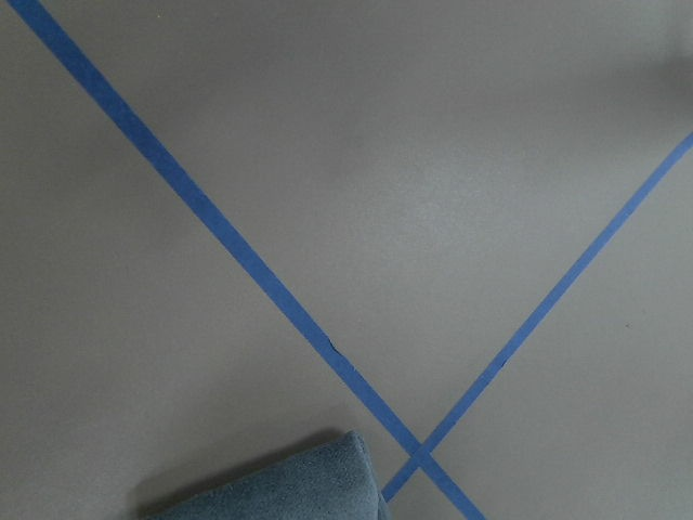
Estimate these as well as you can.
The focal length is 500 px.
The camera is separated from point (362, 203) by 28.5 centimeters.
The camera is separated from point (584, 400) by 37.8 centimeters.
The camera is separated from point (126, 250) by 23.7 centimeters.
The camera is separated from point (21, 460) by 22.8 centimeters.
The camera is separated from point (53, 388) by 23.0 centimeters.
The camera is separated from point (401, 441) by 31.3 centimeters.
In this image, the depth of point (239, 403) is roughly 26.7 centimeters.
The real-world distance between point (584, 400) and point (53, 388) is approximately 34.9 centimeters.
